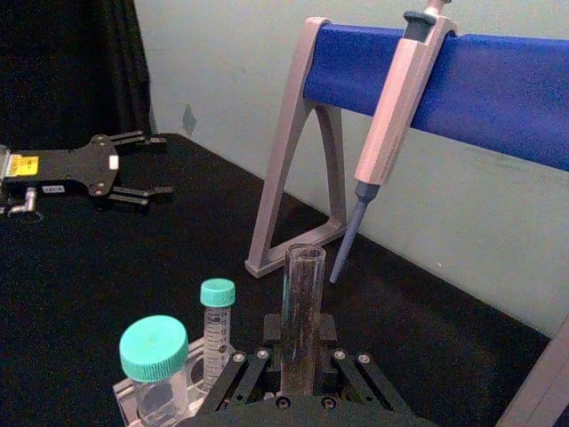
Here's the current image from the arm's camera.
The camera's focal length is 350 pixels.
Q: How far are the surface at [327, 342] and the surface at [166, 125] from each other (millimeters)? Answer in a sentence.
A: My estimate is 884mm.
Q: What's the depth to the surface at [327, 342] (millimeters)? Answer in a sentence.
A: It's about 143mm away.
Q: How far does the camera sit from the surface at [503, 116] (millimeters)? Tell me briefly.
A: About 219mm from the camera.
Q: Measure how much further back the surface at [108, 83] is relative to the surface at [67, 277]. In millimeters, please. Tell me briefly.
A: Something like 483mm.
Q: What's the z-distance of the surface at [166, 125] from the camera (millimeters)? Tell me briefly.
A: About 916mm from the camera.
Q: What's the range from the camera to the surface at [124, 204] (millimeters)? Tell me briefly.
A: Depth: 339mm.
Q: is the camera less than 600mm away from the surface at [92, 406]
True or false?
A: True.
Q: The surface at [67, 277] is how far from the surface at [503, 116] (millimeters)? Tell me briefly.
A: Straight line: 453mm.
